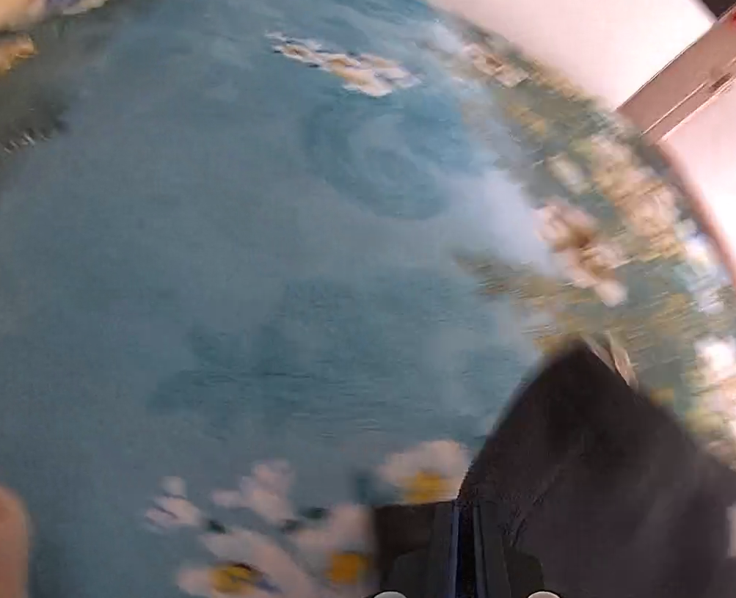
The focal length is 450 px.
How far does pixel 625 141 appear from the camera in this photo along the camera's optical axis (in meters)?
1.039

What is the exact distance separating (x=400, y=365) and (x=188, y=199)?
0.692 feet

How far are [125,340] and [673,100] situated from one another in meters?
3.237

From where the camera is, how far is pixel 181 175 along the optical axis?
344 millimetres

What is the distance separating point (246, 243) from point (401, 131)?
0.269 m

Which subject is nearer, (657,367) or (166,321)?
(166,321)

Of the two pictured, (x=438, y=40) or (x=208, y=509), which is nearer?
(x=208, y=509)

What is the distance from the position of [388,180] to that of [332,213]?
0.091m

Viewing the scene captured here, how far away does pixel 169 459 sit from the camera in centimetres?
22.7

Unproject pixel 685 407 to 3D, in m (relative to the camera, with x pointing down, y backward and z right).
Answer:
(0.127, -0.468, 0.407)

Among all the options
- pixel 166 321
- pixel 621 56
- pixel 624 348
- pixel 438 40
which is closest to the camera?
pixel 166 321

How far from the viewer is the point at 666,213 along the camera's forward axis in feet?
2.860

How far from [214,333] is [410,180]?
0.884 feet

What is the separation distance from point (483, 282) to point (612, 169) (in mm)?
624

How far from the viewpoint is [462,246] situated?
437mm

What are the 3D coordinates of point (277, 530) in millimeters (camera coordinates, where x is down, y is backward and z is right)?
(126, -227, -56)

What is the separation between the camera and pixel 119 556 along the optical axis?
18.5 centimetres

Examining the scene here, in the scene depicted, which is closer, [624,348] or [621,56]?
[624,348]

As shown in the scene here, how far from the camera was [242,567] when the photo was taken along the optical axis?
20.8cm

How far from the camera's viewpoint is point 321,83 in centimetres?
50.7

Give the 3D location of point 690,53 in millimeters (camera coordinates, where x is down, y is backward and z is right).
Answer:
(-1845, -2184, 2005)

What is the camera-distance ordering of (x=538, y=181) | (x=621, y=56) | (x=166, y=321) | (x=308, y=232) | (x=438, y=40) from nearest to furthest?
(x=166, y=321) < (x=308, y=232) < (x=538, y=181) < (x=438, y=40) < (x=621, y=56)

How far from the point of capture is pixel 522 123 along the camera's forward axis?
2.343ft
